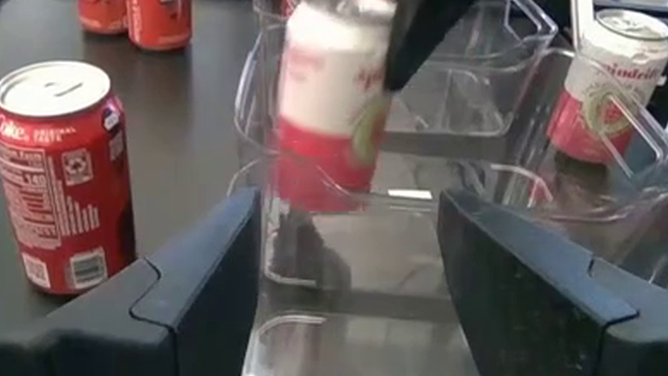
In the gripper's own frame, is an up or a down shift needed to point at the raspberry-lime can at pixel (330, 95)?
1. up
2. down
2.
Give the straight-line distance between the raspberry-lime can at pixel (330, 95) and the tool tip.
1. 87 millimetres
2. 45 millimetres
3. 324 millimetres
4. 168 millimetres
4.
